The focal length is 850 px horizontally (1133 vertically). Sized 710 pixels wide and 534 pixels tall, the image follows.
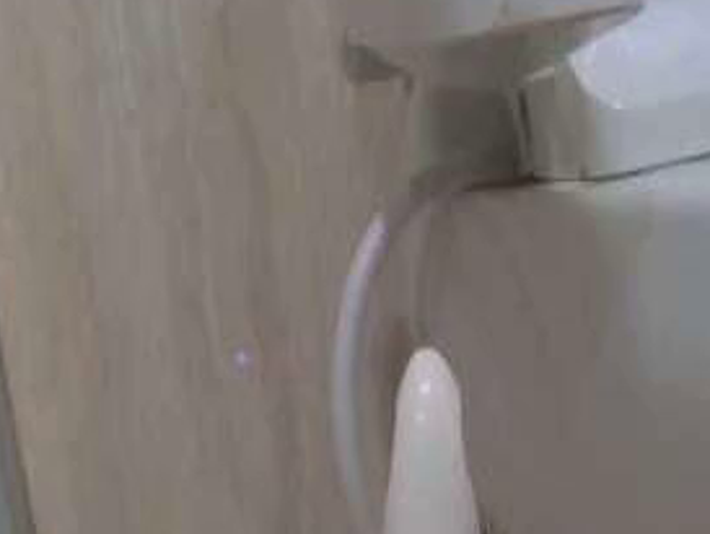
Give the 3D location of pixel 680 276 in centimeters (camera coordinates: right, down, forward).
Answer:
(11.8, 0.2, 29.9)

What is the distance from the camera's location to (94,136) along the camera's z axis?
2.442 ft

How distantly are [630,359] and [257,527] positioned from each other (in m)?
0.49

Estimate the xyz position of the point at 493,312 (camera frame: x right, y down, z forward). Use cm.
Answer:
(7.4, 1.8, 44.3)

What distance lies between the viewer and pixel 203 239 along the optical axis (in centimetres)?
75.0

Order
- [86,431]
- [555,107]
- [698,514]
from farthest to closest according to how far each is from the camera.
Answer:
1. [86,431]
2. [555,107]
3. [698,514]

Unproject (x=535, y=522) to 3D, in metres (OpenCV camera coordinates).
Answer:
(0.090, 0.095, 0.404)

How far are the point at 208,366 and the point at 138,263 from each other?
0.295 feet

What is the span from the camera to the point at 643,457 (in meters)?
0.32

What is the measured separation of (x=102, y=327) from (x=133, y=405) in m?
0.06

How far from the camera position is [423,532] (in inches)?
6.99

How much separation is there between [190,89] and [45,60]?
4.76 inches

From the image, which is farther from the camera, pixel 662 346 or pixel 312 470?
pixel 312 470

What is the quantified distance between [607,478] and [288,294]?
449 millimetres

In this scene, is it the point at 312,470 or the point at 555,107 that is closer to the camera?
the point at 555,107

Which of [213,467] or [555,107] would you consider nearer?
[555,107]

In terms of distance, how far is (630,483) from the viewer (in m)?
0.33

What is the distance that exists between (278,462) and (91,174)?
9.73 inches

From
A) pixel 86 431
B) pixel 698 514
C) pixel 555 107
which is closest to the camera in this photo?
pixel 698 514

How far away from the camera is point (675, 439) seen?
302 mm

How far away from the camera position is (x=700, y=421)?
0.945ft

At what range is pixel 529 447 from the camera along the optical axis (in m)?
0.41

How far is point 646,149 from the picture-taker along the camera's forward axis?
0.36 meters
